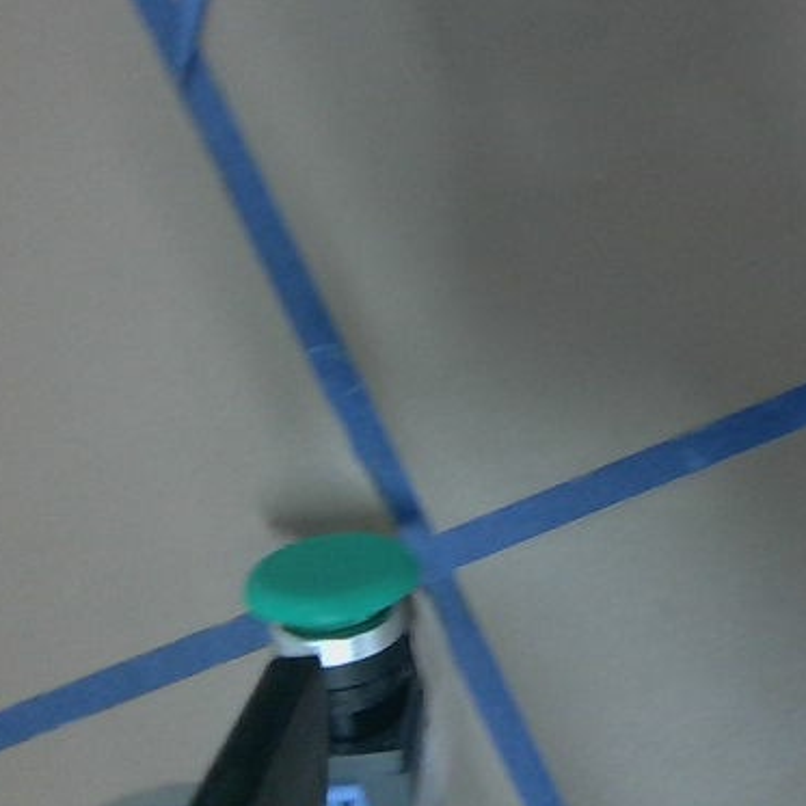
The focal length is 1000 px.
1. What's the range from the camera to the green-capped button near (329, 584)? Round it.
about 9 inches
